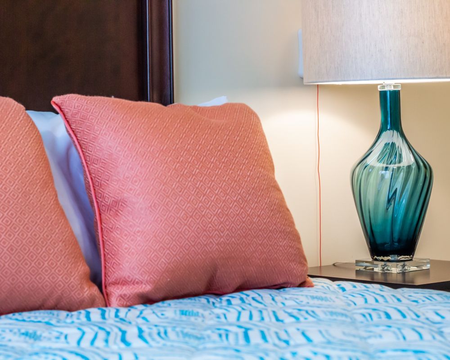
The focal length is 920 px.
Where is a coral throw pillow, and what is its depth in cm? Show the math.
Pixel: (183, 199)
Opposite edges: (57, 96), (295, 285)
Span in the image = √((295 - 57)² + (285 - 96)²) = 304 px
Real span ≈ 55.6 cm
Depth = focal length · real span / span in the image = 920 · 55.6 / 304 = 168.3 cm
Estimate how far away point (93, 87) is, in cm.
203.2
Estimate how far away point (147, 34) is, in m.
2.12
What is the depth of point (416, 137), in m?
2.52
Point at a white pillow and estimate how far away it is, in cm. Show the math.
Pixel: (75, 182)
Opposite edges: (59, 115), (94, 282)
Span in the image = √((94 - 59)² + (282 - 115)²) = 171 px
Real span ≈ 32.9 cm
Depth = focal length · real span / span in the image = 920 · 32.9 / 171 = 177.0 cm
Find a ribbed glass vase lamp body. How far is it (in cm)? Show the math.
Pixel: (391, 186)
Opposite edges: (390, 84), (393, 259)
Span in the image = √((393 - 390)² + (259 - 84)²) = 175 px
Real span ≈ 41.5 cm
Depth = focal length · real span / span in the image = 920 · 41.5 / 175 = 218.2 cm
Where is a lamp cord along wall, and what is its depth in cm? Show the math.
Pixel: (319, 183)
Opposite edges: (318, 86), (321, 265)
Span in the image = √((321 - 318)² + (265 - 86)²) = 179 px
Real span ≈ 46.9 cm
Depth = focal length · real span / span in the image = 920 · 46.9 / 179 = 241.1 cm
